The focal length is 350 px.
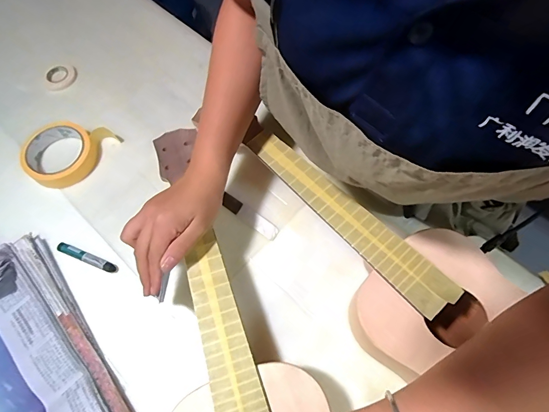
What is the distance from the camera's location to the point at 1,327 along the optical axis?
388 millimetres

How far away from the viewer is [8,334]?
384 millimetres

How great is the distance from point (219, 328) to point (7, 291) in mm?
266

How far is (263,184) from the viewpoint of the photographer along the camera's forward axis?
477 millimetres

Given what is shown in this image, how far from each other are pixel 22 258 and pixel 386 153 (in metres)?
0.439

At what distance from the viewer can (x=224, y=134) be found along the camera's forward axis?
0.373 meters

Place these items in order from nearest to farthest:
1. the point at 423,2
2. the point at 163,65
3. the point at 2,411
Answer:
1. the point at 423,2
2. the point at 2,411
3. the point at 163,65

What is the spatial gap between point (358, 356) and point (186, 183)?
0.261 metres

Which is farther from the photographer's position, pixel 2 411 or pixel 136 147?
pixel 136 147

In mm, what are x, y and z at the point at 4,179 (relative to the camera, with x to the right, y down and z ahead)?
(-404, -39, 514)

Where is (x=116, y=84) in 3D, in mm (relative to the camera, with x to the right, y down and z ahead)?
(-251, -192, 549)

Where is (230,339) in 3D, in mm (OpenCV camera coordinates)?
(-42, 127, 333)

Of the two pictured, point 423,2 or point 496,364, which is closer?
point 423,2

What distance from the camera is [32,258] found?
42.1 centimetres

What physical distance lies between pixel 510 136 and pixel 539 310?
145 mm

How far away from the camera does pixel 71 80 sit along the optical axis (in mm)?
546

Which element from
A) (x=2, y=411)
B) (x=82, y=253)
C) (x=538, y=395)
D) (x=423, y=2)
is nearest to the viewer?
(x=423, y=2)

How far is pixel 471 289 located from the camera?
352 mm

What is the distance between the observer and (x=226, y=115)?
371mm

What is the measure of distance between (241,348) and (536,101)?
0.287m

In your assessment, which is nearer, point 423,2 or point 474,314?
point 423,2

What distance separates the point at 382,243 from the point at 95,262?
337mm

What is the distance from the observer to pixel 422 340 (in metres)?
0.335
